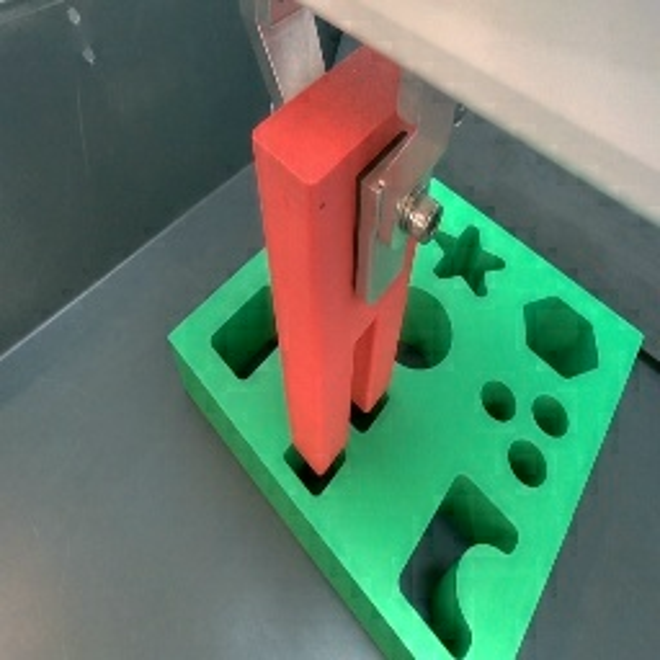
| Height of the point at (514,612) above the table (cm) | 4.7 |
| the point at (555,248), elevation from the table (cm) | 2.0 |
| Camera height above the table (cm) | 26.0 |
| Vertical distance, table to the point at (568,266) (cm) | 1.6 |
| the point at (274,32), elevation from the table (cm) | 20.7 |
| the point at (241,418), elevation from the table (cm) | 4.8 |
